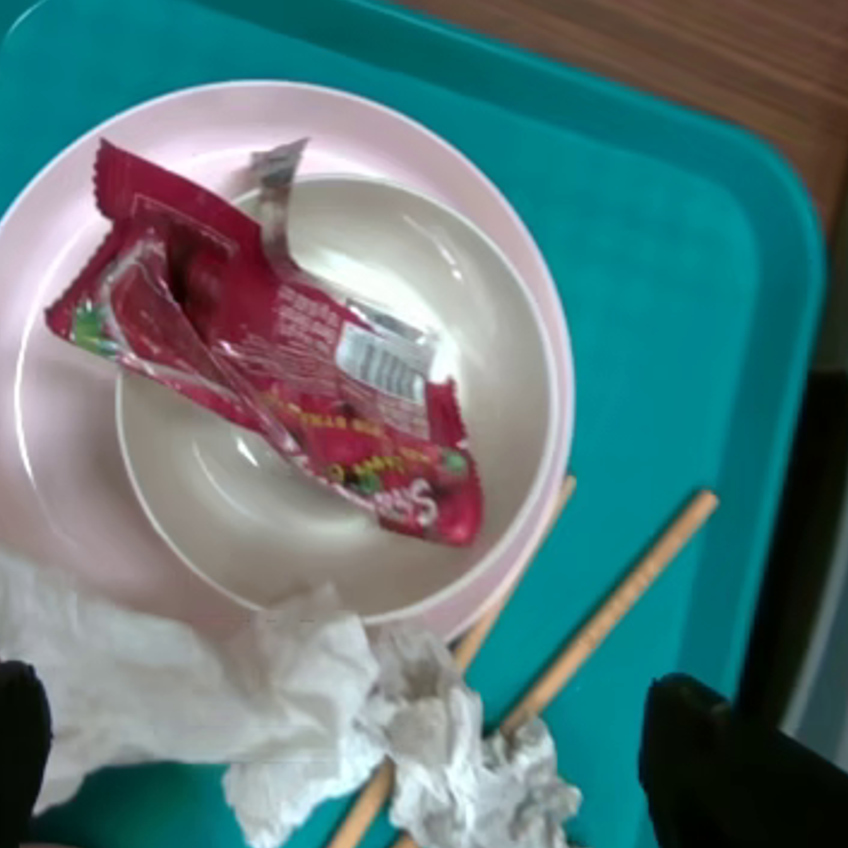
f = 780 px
From the teal plastic tray located at (664, 207) to the white round dish located at (34, 392): what is the 3D move in camera-relative left/right, up/down and forward/back? Measure in mm. Roughly is fine. Count left and down and forward as positive.
Answer:
(207, 69, -50)
In comparison with the white round dish located at (34, 392), is the red wrapper positioned left or right in the photo?
Answer:
right
